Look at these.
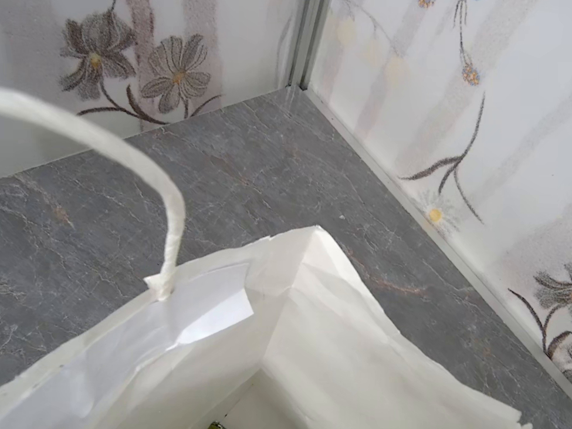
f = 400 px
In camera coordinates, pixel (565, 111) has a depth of 40.1 cm.
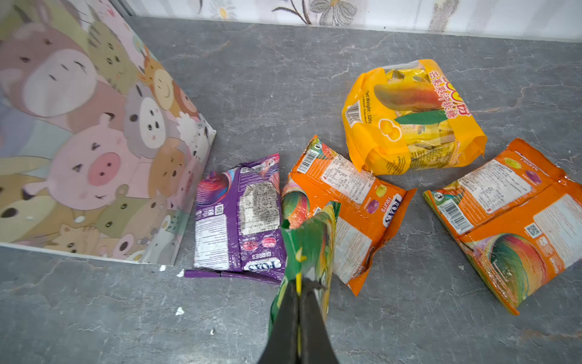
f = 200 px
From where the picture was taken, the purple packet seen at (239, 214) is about 25.7 cm away.
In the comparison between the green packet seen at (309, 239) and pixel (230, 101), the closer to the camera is the green packet seen at (309, 239).
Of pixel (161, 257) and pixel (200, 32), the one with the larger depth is pixel (200, 32).
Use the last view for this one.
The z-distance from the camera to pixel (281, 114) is 36.3 cm.
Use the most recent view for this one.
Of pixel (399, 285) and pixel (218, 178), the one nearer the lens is pixel (399, 285).
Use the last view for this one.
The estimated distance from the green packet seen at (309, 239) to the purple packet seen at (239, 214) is 18.3 cm.
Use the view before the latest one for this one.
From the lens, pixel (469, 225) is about 53.2 cm away.
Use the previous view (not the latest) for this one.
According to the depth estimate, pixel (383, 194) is 56.4 cm from the camera.
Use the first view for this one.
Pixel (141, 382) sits 17.7 cm from the camera.
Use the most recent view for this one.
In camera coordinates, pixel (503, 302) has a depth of 21.1 cm.
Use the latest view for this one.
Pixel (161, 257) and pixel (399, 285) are 29.0 cm apart.
